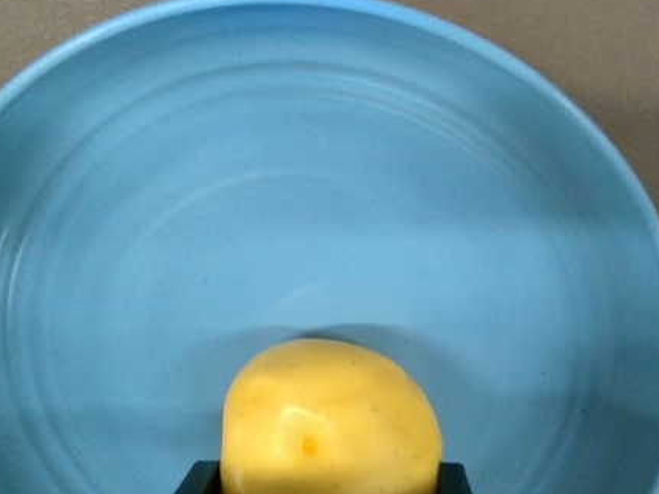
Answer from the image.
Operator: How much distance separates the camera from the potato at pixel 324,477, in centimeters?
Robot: Approximately 12.9 centimeters.
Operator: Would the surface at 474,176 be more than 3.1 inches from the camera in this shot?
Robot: Yes.
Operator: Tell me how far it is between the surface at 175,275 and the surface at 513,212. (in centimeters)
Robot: Approximately 8.7 centimeters.
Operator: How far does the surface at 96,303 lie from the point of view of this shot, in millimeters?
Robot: Approximately 160 millimeters.
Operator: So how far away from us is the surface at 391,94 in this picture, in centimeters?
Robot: Approximately 13.6 centimeters.
